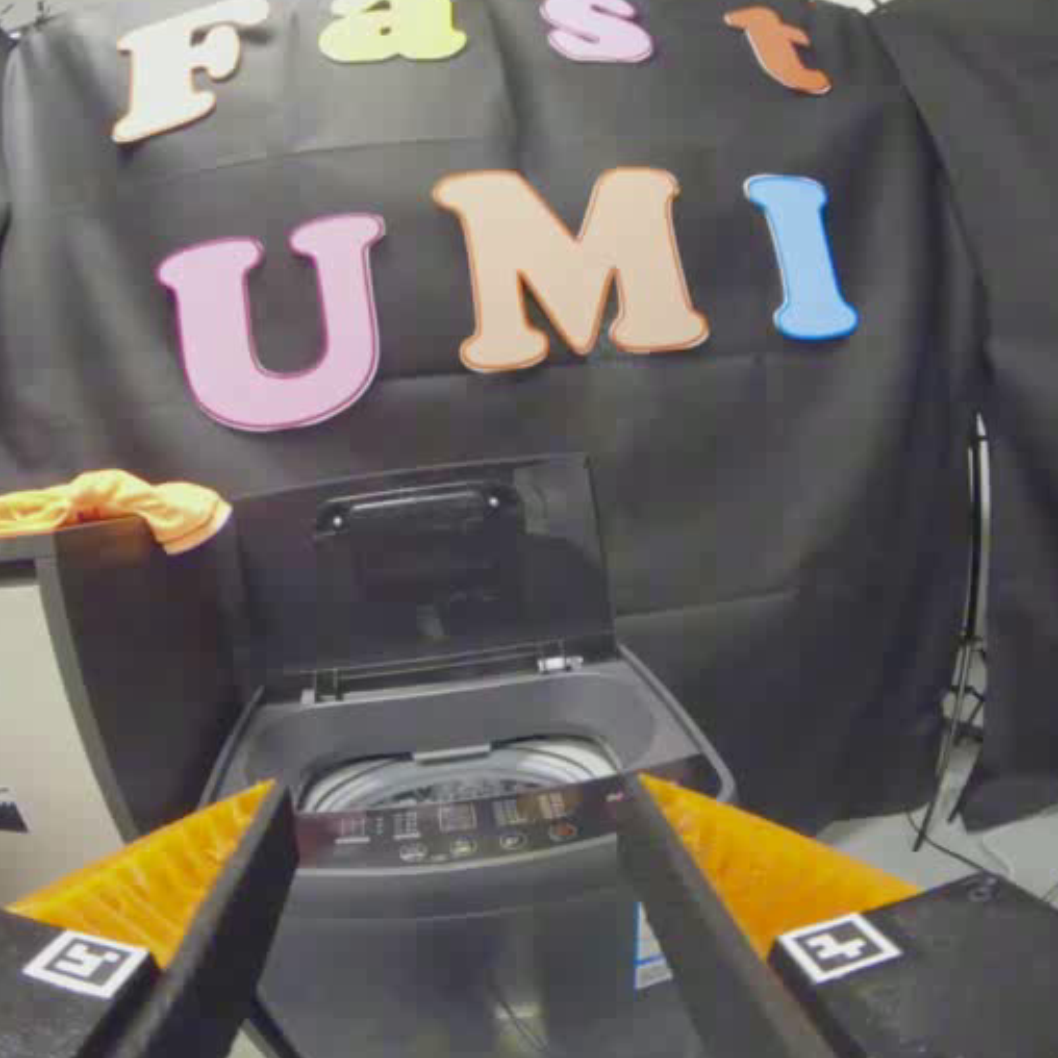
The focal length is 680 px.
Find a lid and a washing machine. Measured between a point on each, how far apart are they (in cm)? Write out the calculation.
Lid: at (417, 565), depth ≈ 64.9 cm
Washing machine: at (455, 717), depth ≈ 62.8 cm
Offset in the image plane ≈ 17.1 cm
Depth offset = 64.9 - 62.8 = 2.1 cm
Straight-line distance = √(offset in the image plane² + depth offset²) = √(17.1² + 2.1²) = 17.2 cm
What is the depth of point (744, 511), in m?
0.887
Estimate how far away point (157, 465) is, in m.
0.833
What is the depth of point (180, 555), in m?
0.541
